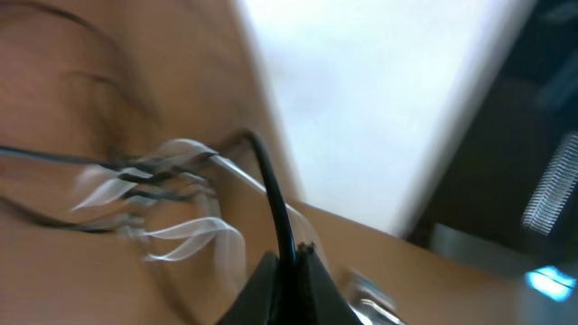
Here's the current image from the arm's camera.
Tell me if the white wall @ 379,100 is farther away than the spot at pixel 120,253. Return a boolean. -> True
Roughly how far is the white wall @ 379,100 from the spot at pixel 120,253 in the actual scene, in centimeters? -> Straight line: 47 cm.
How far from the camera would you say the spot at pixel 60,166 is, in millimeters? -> About 298 mm from the camera.
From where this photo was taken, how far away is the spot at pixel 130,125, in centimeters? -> Around 36 cm.
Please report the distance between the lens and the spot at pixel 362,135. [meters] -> Looks like 0.62 m.
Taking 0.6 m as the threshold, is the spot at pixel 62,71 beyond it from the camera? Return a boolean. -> False
